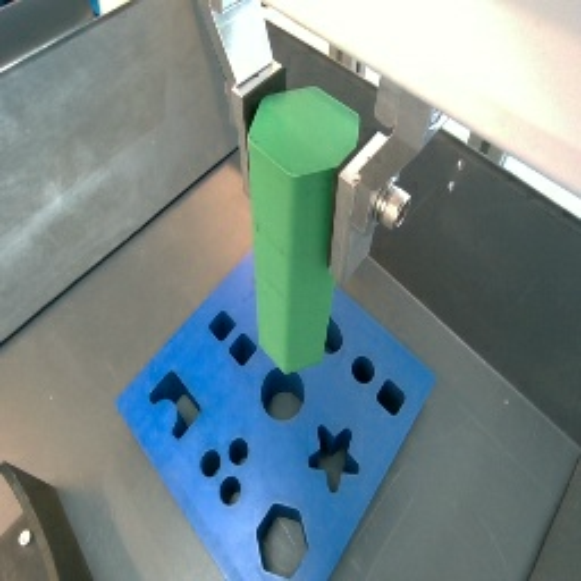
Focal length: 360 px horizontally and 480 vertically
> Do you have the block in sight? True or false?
true
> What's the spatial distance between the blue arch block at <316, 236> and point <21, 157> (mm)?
I can't see the blue arch block here.
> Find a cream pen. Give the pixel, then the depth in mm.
I can't see the cream pen here.
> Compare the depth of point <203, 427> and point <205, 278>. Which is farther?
That's point <205, 278>.
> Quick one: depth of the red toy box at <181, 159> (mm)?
I can't find the red toy box in this picture.
